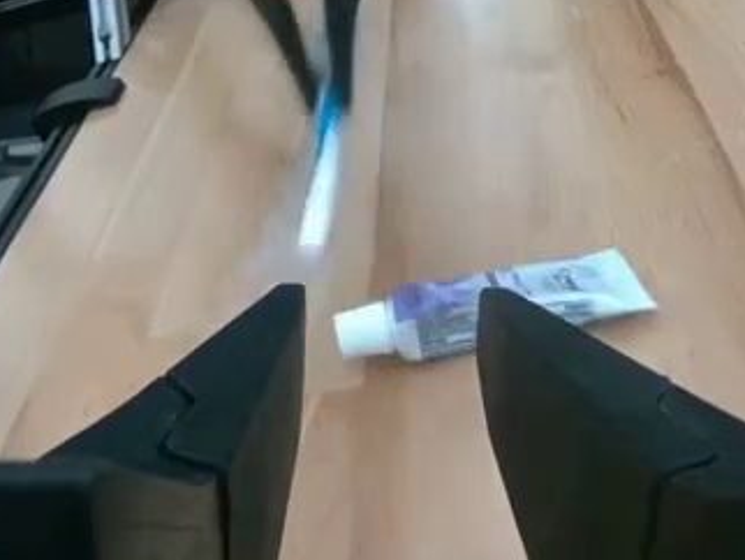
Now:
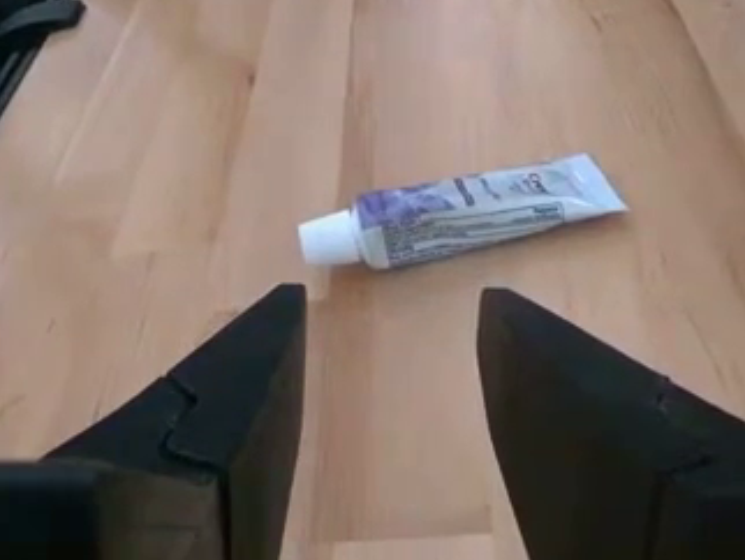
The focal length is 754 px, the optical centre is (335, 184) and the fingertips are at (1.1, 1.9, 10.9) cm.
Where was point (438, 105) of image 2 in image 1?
[469, 196]
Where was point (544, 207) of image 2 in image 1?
[575, 303]
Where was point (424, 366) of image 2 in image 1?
[454, 455]
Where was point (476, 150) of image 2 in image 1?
[507, 244]
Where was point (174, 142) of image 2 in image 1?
[211, 223]
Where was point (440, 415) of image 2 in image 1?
[473, 511]
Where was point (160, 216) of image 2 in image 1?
[196, 297]
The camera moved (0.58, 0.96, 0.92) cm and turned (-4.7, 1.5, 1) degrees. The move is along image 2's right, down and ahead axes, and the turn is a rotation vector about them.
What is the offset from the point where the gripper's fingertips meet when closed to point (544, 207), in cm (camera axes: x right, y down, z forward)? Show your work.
In image 1: (575, 303)
Lens distortion: small
Without the rotation = (575, 303) rotated by (4.7, -1.5, -1) degrees = (553, 236)
Disparity in y = 236 - 207 = 29 px
Pixels from centre = 236 - 184 = 52 px
Depth = (focal length * move down - pixels from centre * move ahead) / disparity = (754 * 0.96 - 52 * 0.92) / 29 = (723.84 - 47.84) / 29 = 676 / 29 = 23.3 cm
Right of the camera = (x - centre x) * depth / focal length = (544 - 335) * 23.3 / 754 = 6.5 cm
Down from the camera = (y - centre y) * depth / focal length = (207 - 184) * 23.3 / 754 = 0.7 cm
Offset = (right, down, depth) - fingertips = (6.5, 0.7, 23.3) - (1.1, 1.9, 10.9) = (5.4, -1.2, 12.4) cm
Between the fingers? no
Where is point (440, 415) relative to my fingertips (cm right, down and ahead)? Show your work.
In image 1: (473, 511)
Lens distortion: small, but the parallax is too slight for a reliable depth
Estimated depth: about 20.4 cm
Right of the camera = (x - centre x) * depth / focal length = (440 - 335) * 20.4 / 754 = 2.8 cm
Down from the camera = (y - centre y) * depth / focal length = (415 - 184) * 20.4 / 754 = 6.2 cm
Offset = (right, down, depth) - fingertips = (2.8, 6.2, 20.4) - (1.1, 1.9, 10.9) = (1.7, 4.3, 9.5) cm
Between the fingers? no
